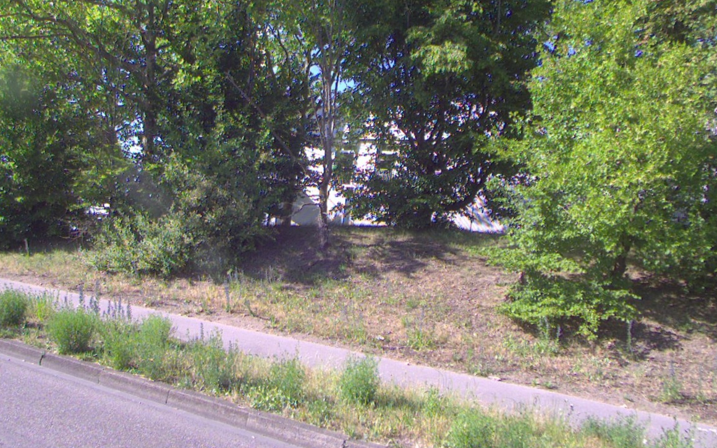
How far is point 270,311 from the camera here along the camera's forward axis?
11.3 metres

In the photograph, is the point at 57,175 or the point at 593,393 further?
the point at 57,175

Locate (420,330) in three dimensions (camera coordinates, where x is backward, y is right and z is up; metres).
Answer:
(-10.26, 1.00, -1.71)

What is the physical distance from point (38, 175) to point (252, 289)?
9.68 meters

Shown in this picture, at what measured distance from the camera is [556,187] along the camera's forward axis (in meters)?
10.4

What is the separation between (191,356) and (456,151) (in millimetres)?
8928

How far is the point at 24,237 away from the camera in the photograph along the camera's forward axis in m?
15.9

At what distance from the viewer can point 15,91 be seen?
15830mm

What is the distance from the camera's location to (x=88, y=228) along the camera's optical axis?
48.4 ft

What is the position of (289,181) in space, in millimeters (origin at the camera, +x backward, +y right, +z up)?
(-17792, -2039, 1198)

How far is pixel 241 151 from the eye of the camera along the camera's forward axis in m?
15.4

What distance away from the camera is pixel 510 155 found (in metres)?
12.1

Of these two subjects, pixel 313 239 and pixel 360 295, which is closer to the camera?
pixel 360 295

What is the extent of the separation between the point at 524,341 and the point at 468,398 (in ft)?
10.8

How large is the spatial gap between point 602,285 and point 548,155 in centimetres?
225

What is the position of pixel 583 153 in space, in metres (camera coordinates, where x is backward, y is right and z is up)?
(-9.83, 3.35, 1.00)

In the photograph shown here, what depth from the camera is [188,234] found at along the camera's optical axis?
13502mm

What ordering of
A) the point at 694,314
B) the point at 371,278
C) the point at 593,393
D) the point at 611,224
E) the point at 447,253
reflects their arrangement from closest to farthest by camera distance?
the point at 593,393 < the point at 611,224 < the point at 694,314 < the point at 371,278 < the point at 447,253

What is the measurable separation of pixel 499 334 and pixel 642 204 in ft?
10.00

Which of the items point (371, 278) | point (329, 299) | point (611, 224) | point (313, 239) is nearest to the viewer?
point (611, 224)

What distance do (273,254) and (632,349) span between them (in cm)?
789

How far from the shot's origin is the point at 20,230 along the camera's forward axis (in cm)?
1573

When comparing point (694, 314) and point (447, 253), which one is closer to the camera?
point (694, 314)
